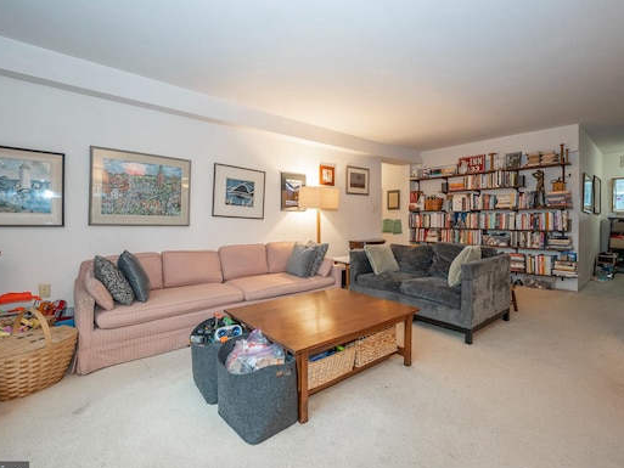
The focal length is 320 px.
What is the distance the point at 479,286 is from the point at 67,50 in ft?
12.9

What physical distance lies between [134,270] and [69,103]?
165cm

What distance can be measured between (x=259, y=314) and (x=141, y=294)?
1048 mm

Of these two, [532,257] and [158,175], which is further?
[532,257]

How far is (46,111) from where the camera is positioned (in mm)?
2880

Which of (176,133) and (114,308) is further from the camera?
(176,133)

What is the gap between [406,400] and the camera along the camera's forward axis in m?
1.84

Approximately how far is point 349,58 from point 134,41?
165 cm

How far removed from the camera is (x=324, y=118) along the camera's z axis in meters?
4.09

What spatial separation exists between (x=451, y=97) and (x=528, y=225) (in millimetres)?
2615

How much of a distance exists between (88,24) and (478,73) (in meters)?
3.09

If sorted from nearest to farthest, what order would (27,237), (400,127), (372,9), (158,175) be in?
(372,9)
(27,237)
(158,175)
(400,127)

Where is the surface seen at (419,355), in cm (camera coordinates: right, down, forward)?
(85, 95, 243)

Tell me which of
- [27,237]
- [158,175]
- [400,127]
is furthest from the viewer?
[400,127]

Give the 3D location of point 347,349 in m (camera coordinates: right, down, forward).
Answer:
(0.23, 0.72, 1.97)

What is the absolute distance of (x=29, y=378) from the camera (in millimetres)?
2008

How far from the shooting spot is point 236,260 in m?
3.68

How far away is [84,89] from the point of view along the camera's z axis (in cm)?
287

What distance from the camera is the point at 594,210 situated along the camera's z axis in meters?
5.27

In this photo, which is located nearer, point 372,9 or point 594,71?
point 372,9

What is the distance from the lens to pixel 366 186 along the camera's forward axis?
218 inches

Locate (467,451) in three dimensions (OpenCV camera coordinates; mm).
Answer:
(726, 1005, 1428)

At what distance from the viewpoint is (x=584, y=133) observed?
4.47 m
